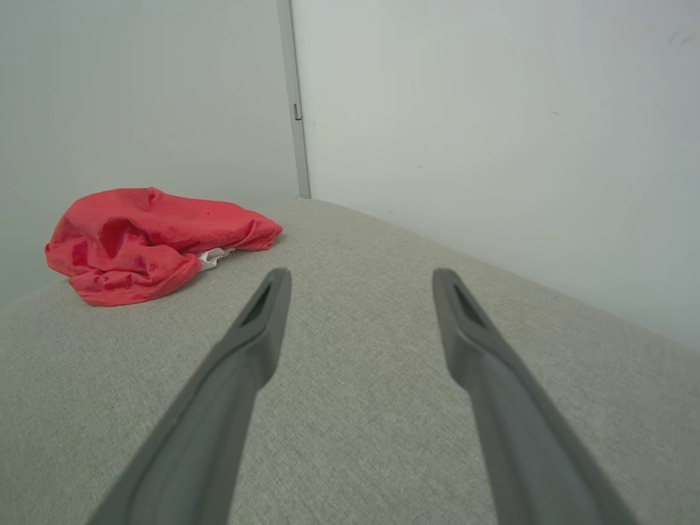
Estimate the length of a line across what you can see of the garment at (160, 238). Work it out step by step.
Physical size ~ 26.3 cm
Edge pixels: (47, 261), (266, 218)
Size in the image = sqrt((266 - 47)**2 + (261 - 218)**2) = 223 px
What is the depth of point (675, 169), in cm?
39.3
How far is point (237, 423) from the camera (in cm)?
6.9
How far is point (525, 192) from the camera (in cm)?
52.8
